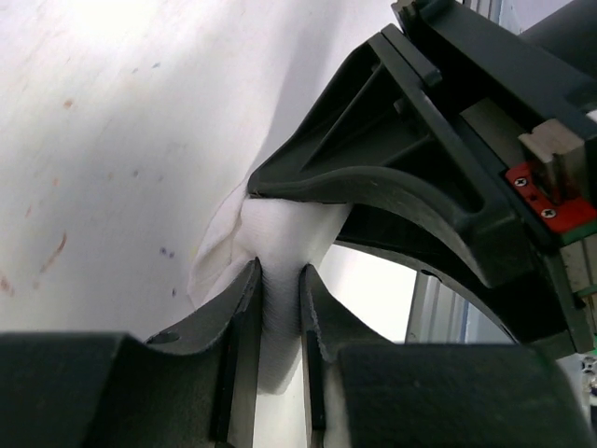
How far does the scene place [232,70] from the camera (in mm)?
175

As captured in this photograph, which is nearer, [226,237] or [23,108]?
[23,108]

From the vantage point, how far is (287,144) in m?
0.16

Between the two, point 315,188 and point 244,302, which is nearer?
point 244,302

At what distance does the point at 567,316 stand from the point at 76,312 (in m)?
0.14

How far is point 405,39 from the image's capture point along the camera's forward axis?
11.5 cm

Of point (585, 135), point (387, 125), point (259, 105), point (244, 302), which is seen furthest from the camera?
point (259, 105)

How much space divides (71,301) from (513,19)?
2.055ft

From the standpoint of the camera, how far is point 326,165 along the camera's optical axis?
0.432 ft

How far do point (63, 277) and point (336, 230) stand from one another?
99mm

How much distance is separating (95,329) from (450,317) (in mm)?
263

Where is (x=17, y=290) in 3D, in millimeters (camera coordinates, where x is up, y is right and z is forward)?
(-20, -87, 112)

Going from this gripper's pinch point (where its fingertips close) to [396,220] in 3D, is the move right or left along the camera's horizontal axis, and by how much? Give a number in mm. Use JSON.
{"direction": "right", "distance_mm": 44}

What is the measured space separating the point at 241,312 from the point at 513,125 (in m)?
0.08

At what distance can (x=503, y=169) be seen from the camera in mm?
81

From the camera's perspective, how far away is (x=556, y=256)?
6.9cm

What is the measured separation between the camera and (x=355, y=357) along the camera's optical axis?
0.04 metres

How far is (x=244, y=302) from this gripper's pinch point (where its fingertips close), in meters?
0.05

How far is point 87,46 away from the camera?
132 mm

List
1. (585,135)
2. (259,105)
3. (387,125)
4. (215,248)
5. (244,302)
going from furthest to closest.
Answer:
(259,105) > (215,248) > (387,125) > (244,302) > (585,135)

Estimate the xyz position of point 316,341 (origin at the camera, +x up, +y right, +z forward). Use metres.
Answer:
(-0.023, 0.004, 0.073)

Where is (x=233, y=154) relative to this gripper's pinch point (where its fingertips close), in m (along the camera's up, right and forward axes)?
(0.051, -0.024, 0.022)

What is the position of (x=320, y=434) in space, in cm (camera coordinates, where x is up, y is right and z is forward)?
(-4.1, 0.5, 7.2)

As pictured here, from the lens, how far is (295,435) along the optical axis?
0.18 metres

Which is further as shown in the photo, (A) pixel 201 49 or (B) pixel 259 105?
(B) pixel 259 105

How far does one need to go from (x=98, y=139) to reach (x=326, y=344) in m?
0.11

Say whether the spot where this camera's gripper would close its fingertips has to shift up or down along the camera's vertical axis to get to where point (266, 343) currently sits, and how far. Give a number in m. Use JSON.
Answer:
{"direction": "down", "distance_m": 0.026}
